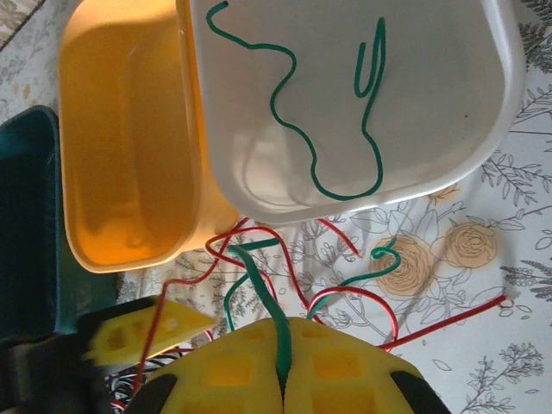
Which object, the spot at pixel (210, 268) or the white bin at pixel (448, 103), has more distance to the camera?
The spot at pixel (210, 268)

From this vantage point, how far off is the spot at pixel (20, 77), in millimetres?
502mm

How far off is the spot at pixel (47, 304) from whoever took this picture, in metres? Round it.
0.41m

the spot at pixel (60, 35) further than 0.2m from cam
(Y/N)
Y

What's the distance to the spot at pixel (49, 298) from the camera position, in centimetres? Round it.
41cm

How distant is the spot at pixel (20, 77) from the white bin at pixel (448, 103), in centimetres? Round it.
59cm

